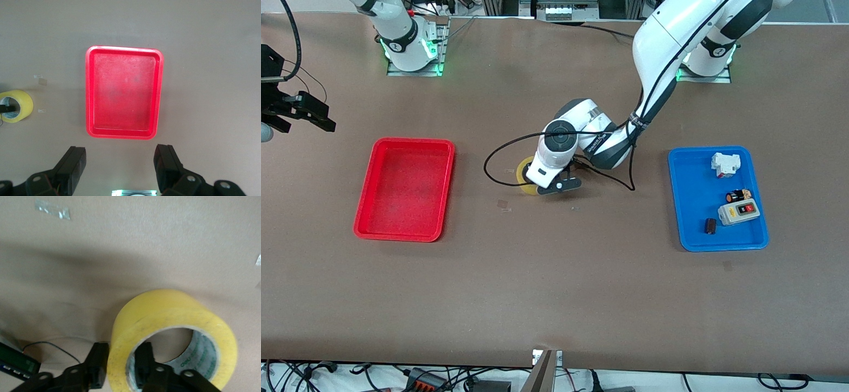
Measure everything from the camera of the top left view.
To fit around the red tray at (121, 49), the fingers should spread twenty-six centimetres.
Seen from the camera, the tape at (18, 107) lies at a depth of fifty-nine centimetres.
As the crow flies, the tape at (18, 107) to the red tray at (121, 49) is forty-five centimetres.
